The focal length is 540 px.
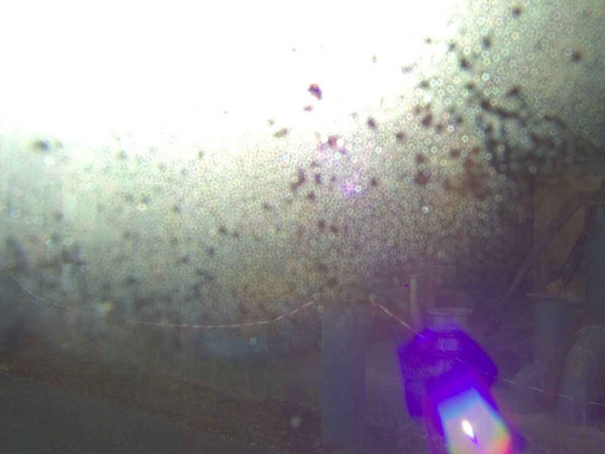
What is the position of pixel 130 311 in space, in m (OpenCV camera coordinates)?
(-2.55, 1.22, 8.61)

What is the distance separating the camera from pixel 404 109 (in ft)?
46.0

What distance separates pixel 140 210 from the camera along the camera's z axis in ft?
39.5

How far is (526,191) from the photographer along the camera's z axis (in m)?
17.6

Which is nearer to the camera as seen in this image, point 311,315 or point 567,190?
point 311,315

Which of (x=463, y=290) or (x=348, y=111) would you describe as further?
(x=348, y=111)

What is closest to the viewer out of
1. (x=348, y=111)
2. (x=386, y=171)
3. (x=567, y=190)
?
(x=567, y=190)

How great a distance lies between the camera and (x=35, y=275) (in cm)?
914

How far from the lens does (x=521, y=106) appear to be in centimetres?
1221

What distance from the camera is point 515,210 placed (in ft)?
58.8

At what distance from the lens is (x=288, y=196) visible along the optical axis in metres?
15.4

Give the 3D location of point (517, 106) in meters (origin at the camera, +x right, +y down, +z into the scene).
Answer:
(5.05, -2.74, 12.24)

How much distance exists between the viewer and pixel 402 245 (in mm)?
19137

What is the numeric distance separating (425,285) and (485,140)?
7.56 meters

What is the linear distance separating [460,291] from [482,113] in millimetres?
5792

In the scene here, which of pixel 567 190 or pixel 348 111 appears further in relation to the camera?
pixel 348 111

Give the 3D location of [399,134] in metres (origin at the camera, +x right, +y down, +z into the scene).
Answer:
(2.99, -2.70, 16.29)

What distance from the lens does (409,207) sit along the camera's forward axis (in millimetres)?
20741

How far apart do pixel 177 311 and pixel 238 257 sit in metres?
0.97

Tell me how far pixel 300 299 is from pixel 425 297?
3.50 m

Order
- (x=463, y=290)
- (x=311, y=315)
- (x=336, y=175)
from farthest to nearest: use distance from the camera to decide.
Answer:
(x=336, y=175), (x=463, y=290), (x=311, y=315)

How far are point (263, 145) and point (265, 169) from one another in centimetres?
410

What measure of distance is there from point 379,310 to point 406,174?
42.3 feet
